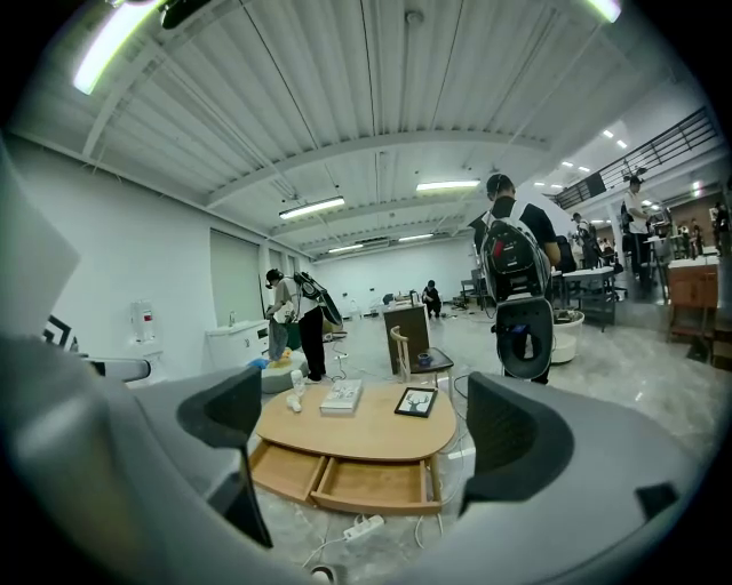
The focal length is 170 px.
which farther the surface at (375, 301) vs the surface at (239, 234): surface at (375, 301)
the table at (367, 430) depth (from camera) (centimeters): 61
